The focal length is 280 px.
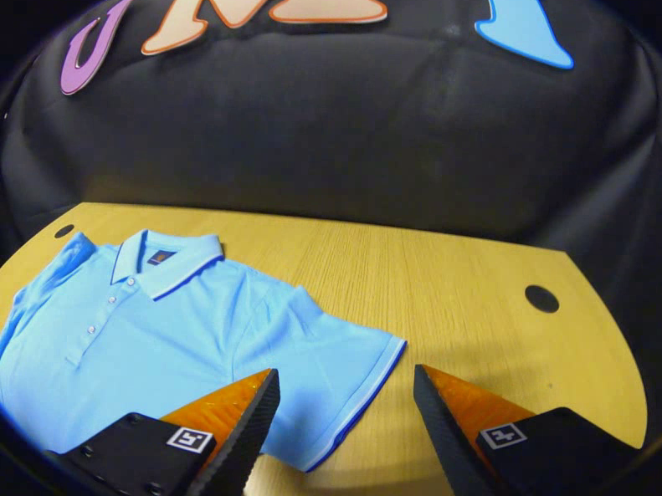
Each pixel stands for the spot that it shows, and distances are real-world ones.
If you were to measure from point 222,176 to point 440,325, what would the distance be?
36.9 cm

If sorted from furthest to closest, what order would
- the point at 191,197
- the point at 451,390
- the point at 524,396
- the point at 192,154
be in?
the point at 191,197 → the point at 192,154 → the point at 524,396 → the point at 451,390

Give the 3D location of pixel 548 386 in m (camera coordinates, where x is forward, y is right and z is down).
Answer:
(0.150, 0.196, 0.143)

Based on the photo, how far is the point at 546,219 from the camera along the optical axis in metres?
0.340

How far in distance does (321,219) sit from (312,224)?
0.023 meters

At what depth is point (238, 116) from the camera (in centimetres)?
30.7

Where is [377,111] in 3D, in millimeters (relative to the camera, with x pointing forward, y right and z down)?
(286, 53, -190)

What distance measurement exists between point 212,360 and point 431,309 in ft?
0.690

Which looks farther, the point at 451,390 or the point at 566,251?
the point at 566,251

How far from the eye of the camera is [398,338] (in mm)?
214

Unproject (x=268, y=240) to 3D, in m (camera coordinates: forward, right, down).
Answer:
(0.346, -0.083, -0.011)

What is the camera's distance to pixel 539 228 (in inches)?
13.94

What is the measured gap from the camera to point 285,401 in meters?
0.165

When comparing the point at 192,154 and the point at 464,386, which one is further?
the point at 192,154

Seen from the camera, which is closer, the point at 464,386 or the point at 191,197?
the point at 464,386

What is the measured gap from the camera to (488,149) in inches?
11.43

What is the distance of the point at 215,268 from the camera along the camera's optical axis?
297mm

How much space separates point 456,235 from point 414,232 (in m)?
0.076

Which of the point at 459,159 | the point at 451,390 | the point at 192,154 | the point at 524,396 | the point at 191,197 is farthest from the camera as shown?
the point at 191,197

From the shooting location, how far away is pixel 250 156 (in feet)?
1.136

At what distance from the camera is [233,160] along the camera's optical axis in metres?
0.352

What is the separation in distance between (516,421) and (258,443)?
10.6 cm

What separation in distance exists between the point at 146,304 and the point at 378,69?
399 mm
